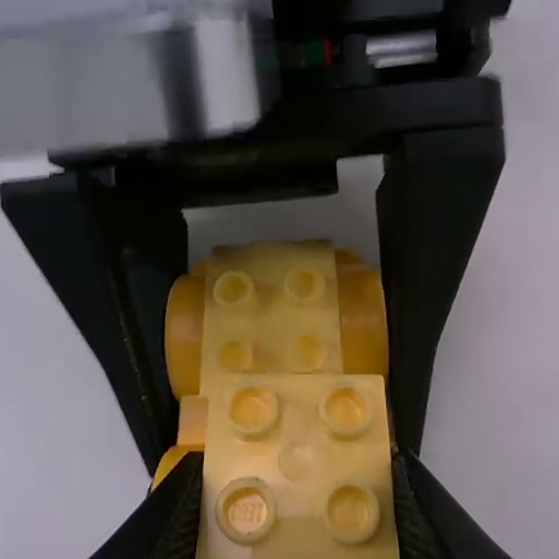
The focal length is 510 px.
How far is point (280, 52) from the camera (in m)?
0.098
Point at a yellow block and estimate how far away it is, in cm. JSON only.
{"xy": [298, 518], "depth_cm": 8.1}
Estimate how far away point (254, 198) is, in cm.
15.0
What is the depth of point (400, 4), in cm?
9.6
